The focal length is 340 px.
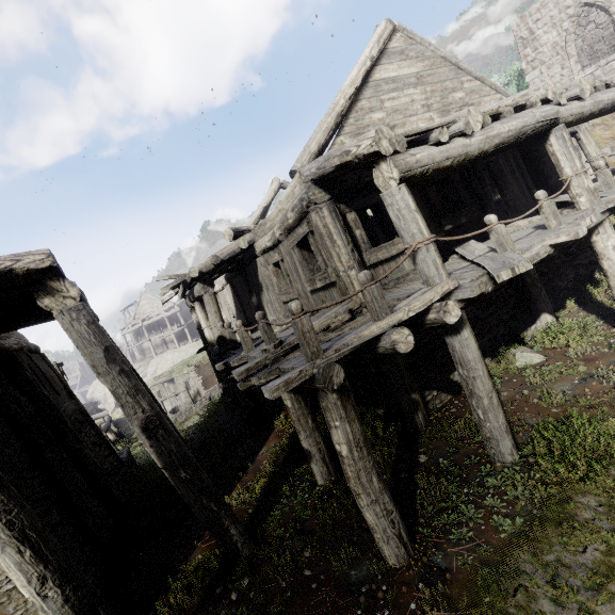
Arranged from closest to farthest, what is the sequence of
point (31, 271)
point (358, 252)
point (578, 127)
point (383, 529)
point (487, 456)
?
1. point (383, 529)
2. point (31, 271)
3. point (487, 456)
4. point (358, 252)
5. point (578, 127)

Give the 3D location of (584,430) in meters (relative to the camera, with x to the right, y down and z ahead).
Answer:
(4.27, 1.89, 5.26)

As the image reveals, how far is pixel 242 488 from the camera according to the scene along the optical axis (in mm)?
7236

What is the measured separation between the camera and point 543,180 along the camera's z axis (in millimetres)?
11072

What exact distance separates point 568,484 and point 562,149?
21.0 ft

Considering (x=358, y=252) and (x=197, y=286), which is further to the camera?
(x=197, y=286)

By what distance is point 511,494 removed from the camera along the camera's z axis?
464cm

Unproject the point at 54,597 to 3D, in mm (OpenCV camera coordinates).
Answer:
(-3239, 3714, 4273)

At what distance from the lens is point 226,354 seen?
990 cm

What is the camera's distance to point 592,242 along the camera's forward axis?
727 cm

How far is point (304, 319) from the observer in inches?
170

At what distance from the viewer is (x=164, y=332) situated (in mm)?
48045

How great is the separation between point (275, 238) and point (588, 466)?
790 cm

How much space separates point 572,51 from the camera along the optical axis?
18066 millimetres

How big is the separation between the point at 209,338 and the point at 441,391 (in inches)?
333

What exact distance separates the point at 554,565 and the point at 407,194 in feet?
16.0

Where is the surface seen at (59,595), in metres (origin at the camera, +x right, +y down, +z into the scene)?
(-3.20, 3.71, 4.30)

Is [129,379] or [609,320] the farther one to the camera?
[609,320]

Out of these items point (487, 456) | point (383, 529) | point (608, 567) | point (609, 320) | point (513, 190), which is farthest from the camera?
point (513, 190)

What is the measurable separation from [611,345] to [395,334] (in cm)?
618

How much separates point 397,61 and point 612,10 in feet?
53.3

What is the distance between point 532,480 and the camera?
4752 millimetres

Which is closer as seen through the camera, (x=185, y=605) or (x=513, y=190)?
(x=185, y=605)
